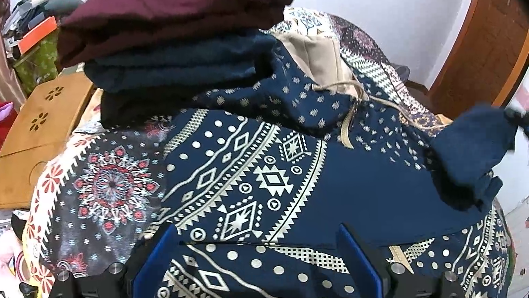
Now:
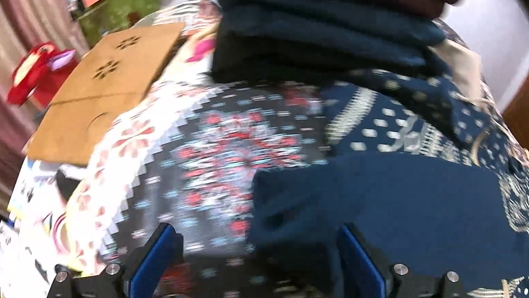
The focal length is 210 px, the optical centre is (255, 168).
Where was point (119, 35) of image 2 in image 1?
[47, 86]
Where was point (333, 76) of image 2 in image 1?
[180, 105]
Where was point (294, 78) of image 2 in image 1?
[156, 113]
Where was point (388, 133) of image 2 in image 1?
[218, 140]
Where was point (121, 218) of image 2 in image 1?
[48, 232]
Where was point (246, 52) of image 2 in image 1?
[118, 102]
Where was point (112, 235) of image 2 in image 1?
[45, 244]
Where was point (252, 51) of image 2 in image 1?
[121, 101]
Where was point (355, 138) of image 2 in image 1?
[183, 151]
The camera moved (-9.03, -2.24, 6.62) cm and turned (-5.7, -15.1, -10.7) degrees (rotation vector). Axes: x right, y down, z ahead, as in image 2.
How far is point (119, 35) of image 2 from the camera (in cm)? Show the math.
Same point in image 1: (47, 86)
Lens distortion: too large to triangulate
Depth ~ 47.0 cm
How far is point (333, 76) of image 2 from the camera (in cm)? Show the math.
Same point in image 1: (180, 105)
Lens distortion: too large to triangulate
Depth ~ 18.9 cm
